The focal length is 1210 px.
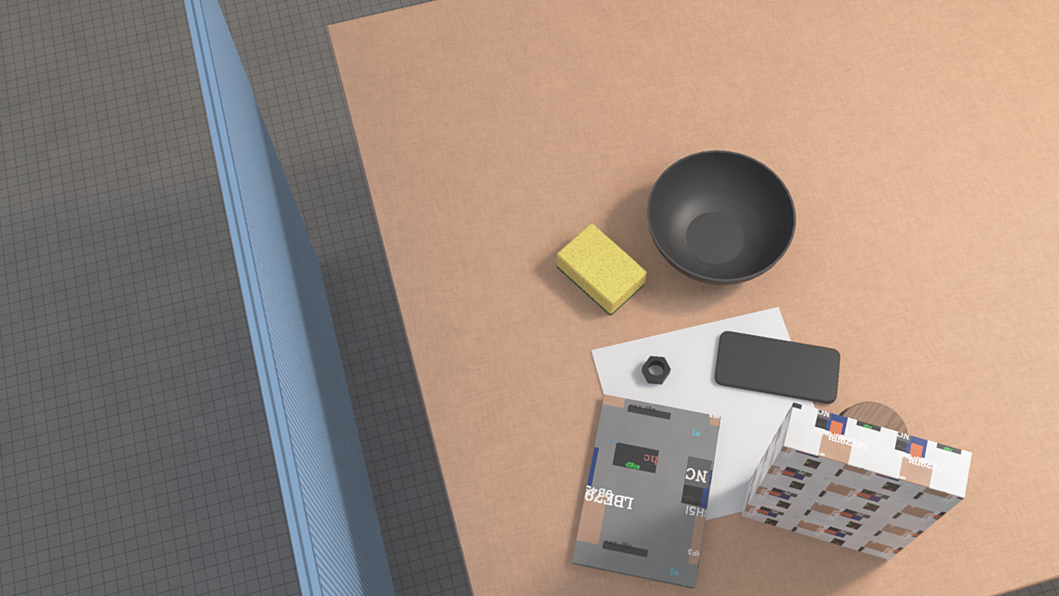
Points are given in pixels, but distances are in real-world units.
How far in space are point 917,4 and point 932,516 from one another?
86.9 centimetres

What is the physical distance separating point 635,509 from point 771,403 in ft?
0.75

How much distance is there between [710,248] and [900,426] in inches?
14.99

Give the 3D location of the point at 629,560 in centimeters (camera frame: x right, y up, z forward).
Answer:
(12.1, -31.8, 146.3)

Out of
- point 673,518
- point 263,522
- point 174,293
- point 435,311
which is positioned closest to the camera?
point 673,518

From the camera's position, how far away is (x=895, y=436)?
4.049 ft

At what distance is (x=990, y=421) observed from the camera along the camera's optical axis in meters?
1.54

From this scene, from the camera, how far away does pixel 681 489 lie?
4.918 feet

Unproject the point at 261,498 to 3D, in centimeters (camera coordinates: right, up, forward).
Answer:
(-50.7, -38.0, 228.7)

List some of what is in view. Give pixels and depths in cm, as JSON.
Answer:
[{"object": "phone", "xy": [777, 367], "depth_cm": 156.6}, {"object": "bowl", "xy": [721, 217], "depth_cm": 166.4}]

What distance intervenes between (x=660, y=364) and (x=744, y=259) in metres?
0.20

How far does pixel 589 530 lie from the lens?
1479 millimetres

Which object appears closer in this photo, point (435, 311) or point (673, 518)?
point (673, 518)

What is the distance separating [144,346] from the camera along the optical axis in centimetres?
241.8

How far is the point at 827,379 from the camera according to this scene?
1558 mm

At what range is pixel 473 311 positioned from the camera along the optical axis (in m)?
1.61

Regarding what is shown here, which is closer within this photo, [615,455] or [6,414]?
[615,455]

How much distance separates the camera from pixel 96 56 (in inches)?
106.68
